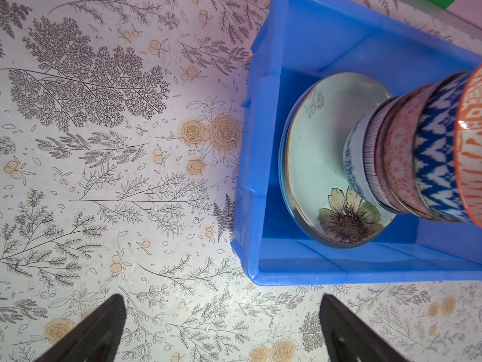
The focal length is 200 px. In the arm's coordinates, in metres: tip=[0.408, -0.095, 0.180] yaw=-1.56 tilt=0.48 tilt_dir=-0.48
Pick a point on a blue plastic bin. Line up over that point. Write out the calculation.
Blue plastic bin: pixel (317, 39)
Spot straight below the gripper: (189, 226)
Error right in the image ~ 0.129 m
Error up in the image ~ 0.194 m
Image right, in the arm's axes = (cos(yaw), sin(yaw)) = (cos(-1.56), sin(-1.56)) = (0.011, -1.000)
Image up, in the arm's axes = (-sin(yaw), cos(yaw)) = (1.000, 0.011)
Move = error right * image right + error up * image up = 0.129 * (0.011, -1.000) + 0.194 * (1.000, 0.011) = (0.195, -0.127) m
New position = tip + move = (0.408, -0.095) + (0.195, -0.127) = (0.603, -0.222) m
Distance to move = sqrt(0.195**2 + (-0.127)**2) = 0.233 m
Lined up already (within 0.02 m)? 0.233 >= 0.02, so no
